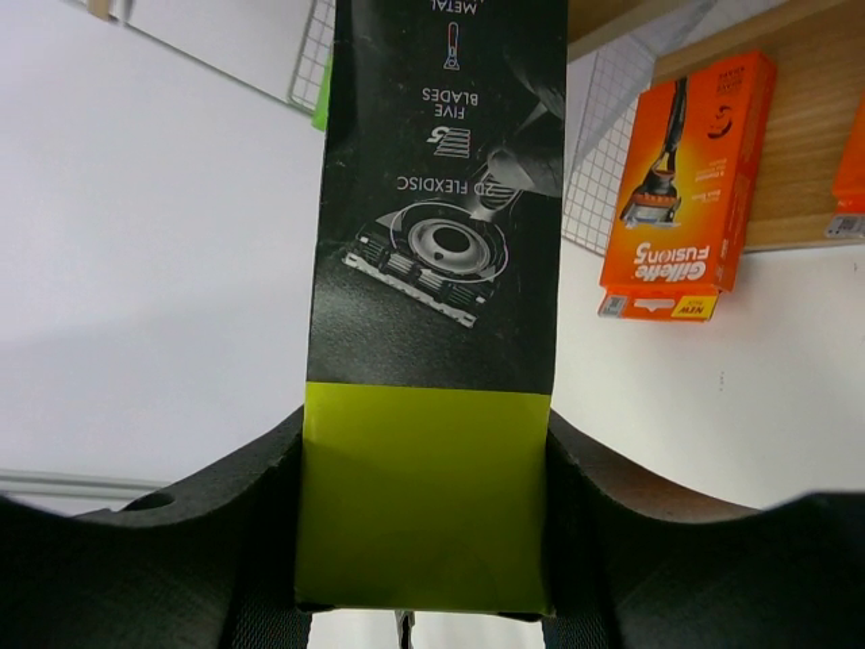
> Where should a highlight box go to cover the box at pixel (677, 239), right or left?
right
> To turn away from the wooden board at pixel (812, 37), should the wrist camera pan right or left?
left
